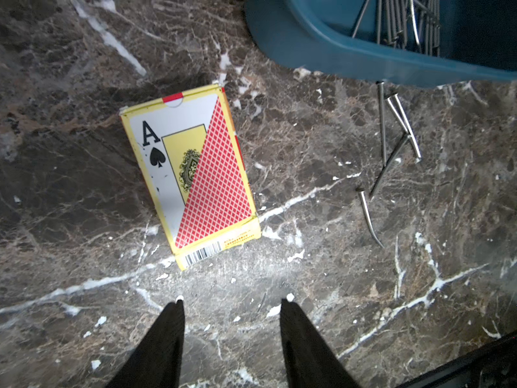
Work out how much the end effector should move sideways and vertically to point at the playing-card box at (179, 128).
34 mm to the left and 57 mm up to line up with the playing-card box at (179, 128).
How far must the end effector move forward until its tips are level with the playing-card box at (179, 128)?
77 mm.
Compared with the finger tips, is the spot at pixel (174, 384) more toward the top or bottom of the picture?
The spot at pixel (174, 384) is nearer the bottom of the picture than the finger tips.
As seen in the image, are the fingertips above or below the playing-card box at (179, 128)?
The fingertips appear below the playing-card box at (179, 128) in the image.
